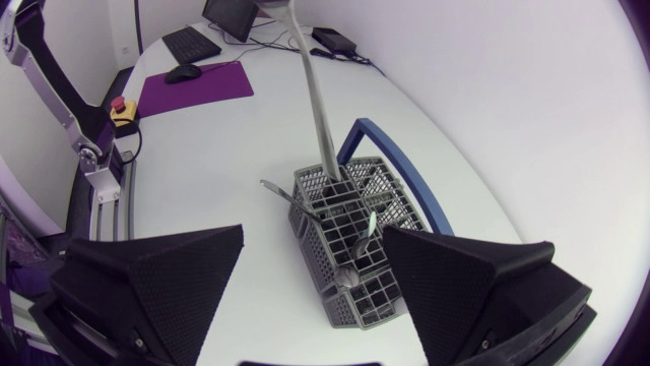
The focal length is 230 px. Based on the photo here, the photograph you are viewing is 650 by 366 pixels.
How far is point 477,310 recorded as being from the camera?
3.9cm

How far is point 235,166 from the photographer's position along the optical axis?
0.443 metres

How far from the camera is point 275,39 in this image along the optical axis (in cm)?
93.9

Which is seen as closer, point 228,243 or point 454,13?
point 228,243

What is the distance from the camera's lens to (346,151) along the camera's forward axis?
0.305 metres

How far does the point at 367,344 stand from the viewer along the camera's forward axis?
0.275m

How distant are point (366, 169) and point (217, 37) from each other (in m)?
0.982

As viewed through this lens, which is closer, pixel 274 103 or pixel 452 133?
pixel 274 103

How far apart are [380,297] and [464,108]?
65.2cm

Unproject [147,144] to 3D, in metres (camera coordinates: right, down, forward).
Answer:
(-0.386, -0.061, 0.427)

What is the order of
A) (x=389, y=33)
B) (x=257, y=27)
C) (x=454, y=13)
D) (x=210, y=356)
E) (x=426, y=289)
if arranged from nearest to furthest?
1. (x=426, y=289)
2. (x=210, y=356)
3. (x=454, y=13)
4. (x=389, y=33)
5. (x=257, y=27)

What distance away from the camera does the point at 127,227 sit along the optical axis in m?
0.282

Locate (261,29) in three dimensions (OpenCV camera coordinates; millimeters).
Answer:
(-280, -732, 1013)

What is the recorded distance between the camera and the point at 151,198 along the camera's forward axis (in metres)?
0.353

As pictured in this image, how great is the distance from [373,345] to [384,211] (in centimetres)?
21.4

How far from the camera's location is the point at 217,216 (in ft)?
1.205

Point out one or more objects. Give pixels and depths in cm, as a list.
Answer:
- keyboard [191,43]: 75.7 cm
- mouse [183,74]: 58.3 cm

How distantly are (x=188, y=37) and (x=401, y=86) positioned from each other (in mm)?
958
